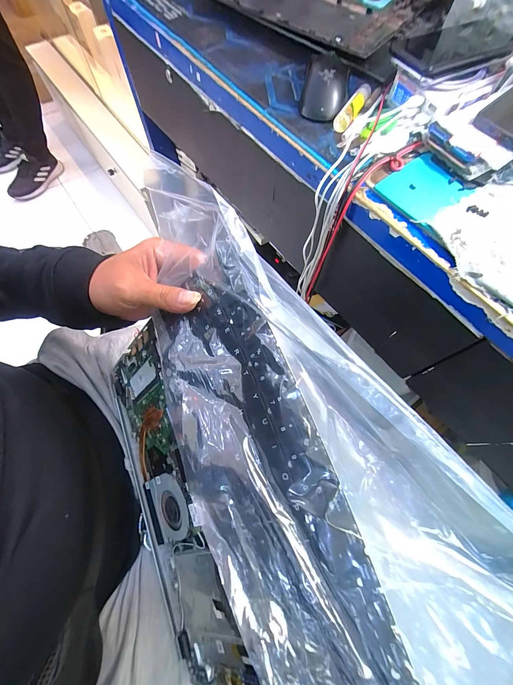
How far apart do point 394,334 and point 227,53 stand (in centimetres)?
57.0

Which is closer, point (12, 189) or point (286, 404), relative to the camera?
point (286, 404)

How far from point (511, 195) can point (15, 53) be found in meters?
1.73

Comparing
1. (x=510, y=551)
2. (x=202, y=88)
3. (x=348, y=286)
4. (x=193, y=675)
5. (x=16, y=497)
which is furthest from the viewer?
(x=202, y=88)

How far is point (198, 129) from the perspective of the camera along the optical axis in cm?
58.1

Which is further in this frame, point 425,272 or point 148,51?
point 148,51

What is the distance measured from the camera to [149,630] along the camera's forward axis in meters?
0.31

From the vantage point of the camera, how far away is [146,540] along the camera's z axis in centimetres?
34.5

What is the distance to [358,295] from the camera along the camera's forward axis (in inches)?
18.06

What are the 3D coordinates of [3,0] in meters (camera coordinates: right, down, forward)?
(-1.341, -1.814, 1.486)

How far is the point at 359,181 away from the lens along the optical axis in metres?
0.36

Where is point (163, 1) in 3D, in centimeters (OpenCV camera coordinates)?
(-18.5, -68.0, 55.9)

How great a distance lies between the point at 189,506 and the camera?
0.934 ft

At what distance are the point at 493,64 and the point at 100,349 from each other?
2.286 feet

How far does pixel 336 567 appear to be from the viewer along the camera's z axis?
0.521 ft

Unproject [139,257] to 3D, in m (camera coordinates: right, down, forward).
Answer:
(-0.105, -0.077, 0.252)

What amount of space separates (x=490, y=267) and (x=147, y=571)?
517 mm

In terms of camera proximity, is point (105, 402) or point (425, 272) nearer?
point (425, 272)

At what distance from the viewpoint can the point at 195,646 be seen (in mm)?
291

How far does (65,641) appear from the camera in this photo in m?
0.25

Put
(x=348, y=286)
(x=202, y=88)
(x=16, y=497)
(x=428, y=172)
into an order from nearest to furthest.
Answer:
(x=16, y=497)
(x=428, y=172)
(x=348, y=286)
(x=202, y=88)

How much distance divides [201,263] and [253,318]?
7.6 centimetres

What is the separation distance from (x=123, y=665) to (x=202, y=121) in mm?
821
